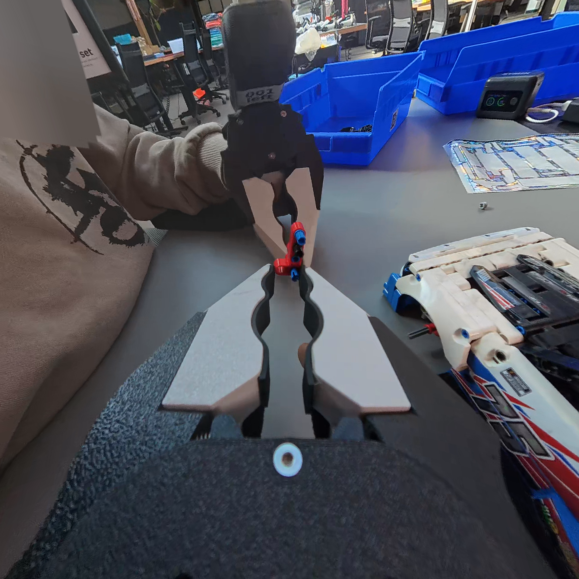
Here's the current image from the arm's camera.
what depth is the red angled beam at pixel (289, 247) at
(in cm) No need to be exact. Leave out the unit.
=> 14
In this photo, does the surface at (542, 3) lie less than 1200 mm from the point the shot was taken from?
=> no
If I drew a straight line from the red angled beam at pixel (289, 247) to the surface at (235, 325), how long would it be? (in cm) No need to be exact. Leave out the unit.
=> 7
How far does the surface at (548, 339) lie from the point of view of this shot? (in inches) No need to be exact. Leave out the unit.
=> 5
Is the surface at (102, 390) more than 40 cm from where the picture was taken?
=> no
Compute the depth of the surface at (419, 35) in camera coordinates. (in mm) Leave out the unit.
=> 3316
